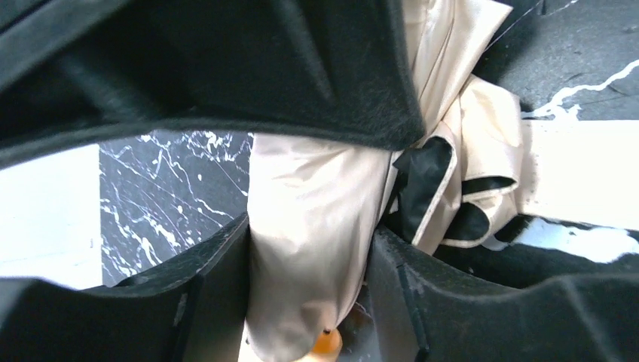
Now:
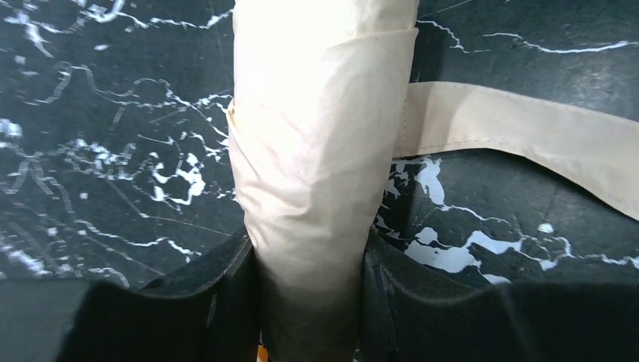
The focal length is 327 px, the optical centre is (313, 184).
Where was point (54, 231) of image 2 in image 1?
[181, 209]
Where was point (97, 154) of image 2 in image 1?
[208, 138]
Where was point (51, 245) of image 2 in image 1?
[179, 221]
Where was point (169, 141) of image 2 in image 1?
hidden
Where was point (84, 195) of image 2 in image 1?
[199, 177]
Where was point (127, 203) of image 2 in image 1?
[231, 182]
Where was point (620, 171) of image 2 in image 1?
out of view
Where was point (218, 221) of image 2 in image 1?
hidden
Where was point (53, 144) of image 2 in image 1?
[178, 133]
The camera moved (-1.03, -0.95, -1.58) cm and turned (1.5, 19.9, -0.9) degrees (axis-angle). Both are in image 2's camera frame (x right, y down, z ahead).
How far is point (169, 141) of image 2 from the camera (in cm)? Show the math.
Same point in image 1: hidden, so can't triangulate
Estimated depth ≈ 19.4 cm
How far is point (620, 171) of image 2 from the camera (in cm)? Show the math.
Same point in image 1: out of view, so can't triangulate
Estimated depth ≈ 10.8 cm
